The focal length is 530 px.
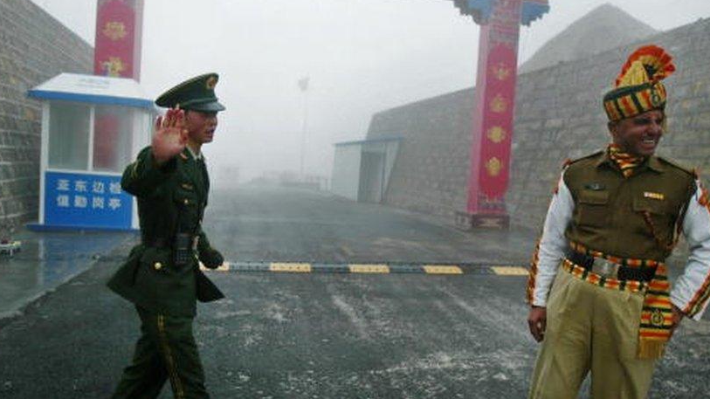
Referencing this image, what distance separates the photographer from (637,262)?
213cm

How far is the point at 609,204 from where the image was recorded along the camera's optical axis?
2194mm

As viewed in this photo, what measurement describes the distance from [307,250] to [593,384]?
7.02 m

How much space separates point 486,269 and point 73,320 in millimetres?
5335

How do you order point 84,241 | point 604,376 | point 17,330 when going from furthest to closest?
1. point 84,241
2. point 17,330
3. point 604,376

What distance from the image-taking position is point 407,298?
19.6ft

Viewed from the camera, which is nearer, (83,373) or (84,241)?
(83,373)

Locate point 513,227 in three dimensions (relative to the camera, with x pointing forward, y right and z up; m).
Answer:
(14.49, 4.36, -0.77)

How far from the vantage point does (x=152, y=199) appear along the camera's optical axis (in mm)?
2468

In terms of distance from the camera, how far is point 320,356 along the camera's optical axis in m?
4.07

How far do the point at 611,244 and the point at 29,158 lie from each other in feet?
36.1

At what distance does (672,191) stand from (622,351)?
68 cm

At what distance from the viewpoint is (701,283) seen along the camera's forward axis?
82.3 inches

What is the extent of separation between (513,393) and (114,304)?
376 cm

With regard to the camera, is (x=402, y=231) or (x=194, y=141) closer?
(x=194, y=141)

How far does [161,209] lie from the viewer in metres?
2.49

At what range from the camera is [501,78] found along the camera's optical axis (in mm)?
13198

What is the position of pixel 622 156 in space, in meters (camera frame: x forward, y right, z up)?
(2.23, 1.14, 0.18)

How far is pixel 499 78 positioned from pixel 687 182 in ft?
38.3

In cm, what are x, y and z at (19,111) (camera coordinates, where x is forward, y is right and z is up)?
(1014, -630, 166)

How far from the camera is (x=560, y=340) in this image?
2223 millimetres

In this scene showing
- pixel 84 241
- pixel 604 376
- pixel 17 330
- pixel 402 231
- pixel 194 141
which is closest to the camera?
pixel 604 376

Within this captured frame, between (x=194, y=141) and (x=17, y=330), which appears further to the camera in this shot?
(x=17, y=330)
